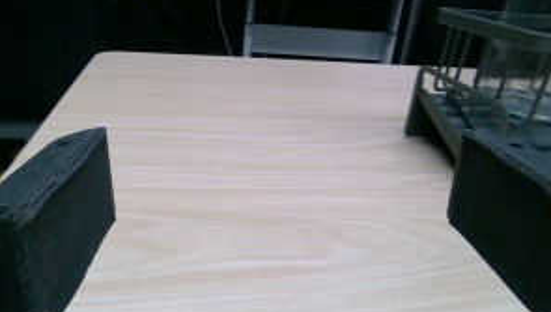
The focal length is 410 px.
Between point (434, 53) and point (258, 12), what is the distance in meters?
1.13

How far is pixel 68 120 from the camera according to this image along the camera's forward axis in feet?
0.98

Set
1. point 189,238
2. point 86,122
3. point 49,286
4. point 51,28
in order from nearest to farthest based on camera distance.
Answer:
point 49,286, point 189,238, point 86,122, point 51,28

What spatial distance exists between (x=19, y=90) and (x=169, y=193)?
5.171 feet

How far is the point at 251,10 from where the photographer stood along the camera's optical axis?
1940mm

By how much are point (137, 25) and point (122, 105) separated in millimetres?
1981

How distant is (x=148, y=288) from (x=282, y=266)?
61 mm

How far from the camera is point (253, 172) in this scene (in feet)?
0.86

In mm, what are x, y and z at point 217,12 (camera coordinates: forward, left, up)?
(2137, 316, 781)

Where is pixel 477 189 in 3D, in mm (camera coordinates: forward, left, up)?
(94, -45, -7)

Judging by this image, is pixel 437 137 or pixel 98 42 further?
pixel 98 42

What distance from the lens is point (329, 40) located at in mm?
2093

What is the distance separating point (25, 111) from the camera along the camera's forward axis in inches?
59.81

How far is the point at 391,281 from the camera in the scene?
0.19 m

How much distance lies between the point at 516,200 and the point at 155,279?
0.468 feet

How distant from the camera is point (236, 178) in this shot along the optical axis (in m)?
0.26

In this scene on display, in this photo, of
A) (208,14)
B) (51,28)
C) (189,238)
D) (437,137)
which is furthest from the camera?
(208,14)

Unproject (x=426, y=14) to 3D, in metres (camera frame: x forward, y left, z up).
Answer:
(2.472, -0.911, 0.862)

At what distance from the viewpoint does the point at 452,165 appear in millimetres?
306

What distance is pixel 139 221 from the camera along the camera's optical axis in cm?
20.7

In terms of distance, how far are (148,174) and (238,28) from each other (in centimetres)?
209.8

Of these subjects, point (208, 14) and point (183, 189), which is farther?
point (208, 14)

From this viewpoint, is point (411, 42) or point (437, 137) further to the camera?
point (411, 42)
